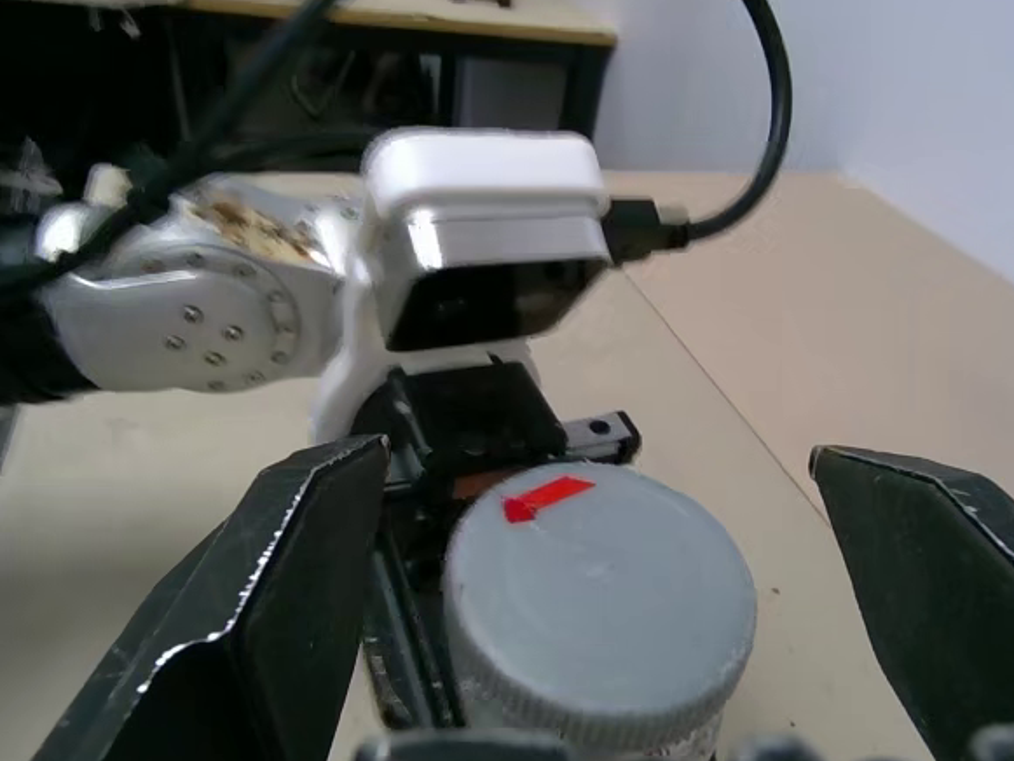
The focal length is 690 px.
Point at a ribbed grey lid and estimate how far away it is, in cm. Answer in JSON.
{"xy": [597, 594], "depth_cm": 10.1}
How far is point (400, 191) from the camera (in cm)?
12.2
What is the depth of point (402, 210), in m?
0.123
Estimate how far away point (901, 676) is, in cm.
8.1
